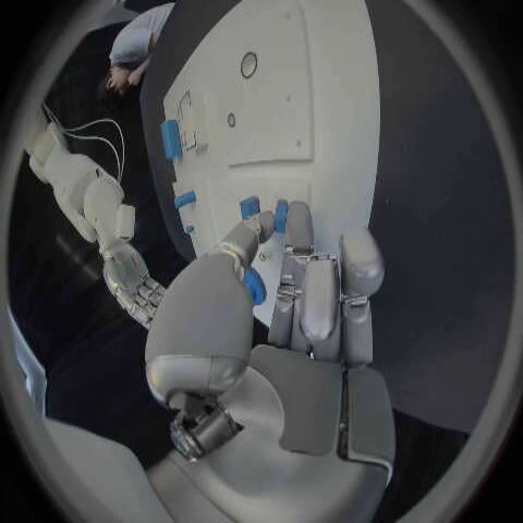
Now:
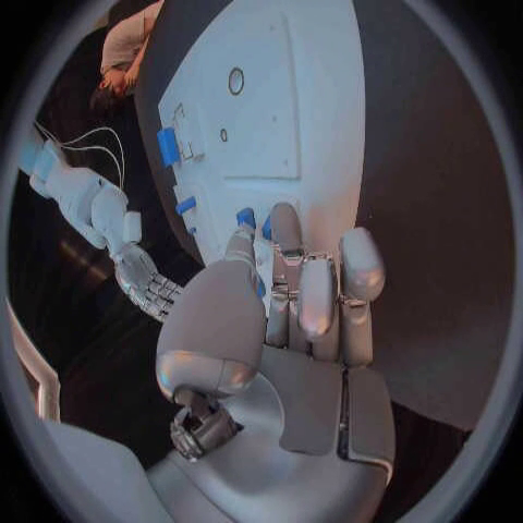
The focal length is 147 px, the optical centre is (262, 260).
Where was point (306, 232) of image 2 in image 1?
[318, 221]
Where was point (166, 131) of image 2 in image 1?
[169, 122]
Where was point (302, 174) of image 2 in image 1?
[315, 155]
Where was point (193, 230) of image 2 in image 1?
[190, 229]
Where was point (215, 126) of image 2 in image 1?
[222, 112]
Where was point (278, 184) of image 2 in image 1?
[288, 168]
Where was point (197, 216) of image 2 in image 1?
[196, 212]
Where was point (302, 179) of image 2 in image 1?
[315, 160]
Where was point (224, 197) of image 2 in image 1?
[227, 188]
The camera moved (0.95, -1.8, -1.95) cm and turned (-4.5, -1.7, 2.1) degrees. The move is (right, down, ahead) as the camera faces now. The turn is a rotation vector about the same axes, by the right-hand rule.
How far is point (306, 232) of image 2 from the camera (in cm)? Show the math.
In image 1: (318, 221)
Lens distortion: too large to triangulate
Depth by eye ≈ 14.2 cm
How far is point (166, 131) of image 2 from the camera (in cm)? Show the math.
In image 1: (169, 122)
Lens distortion: too large to triangulate
Depth by eye ≈ 19.8 cm
